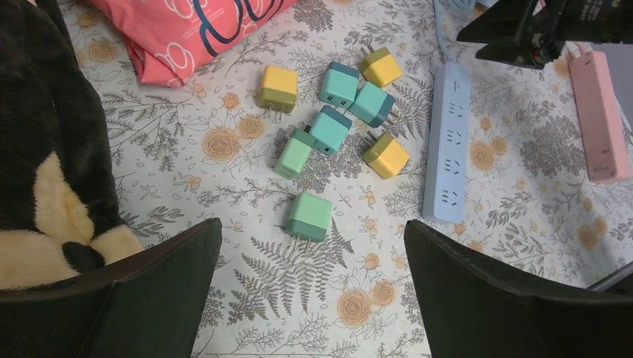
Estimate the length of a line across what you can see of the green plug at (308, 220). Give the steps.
Physical span: about 4.7 cm
Edge pixels: (302, 237), (317, 197)
Span in pixels = sqrt((317 - 302)^2 + (237 - 197)^2) = 43 px
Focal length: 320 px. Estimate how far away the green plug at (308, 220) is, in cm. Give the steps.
Depth = focal length * physical span / span in pixels = 320 * 4.7 / 43 = 35.0 cm
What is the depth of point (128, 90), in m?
0.343
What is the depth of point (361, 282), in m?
0.372
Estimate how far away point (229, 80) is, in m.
0.379
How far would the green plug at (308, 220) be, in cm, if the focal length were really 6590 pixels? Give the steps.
Depth = focal length * physical span / span in pixels = 6590 * 4.7 / 43 = 720.3 cm
